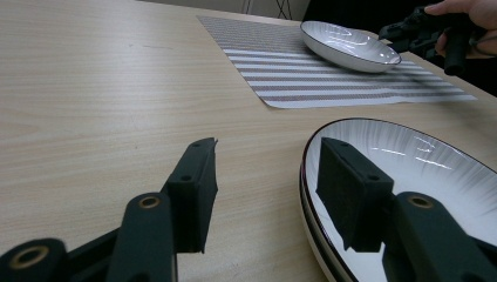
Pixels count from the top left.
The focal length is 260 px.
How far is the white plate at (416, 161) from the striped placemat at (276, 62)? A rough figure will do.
23 cm
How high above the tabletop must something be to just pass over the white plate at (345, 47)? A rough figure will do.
3 cm
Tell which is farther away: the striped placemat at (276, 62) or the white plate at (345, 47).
The white plate
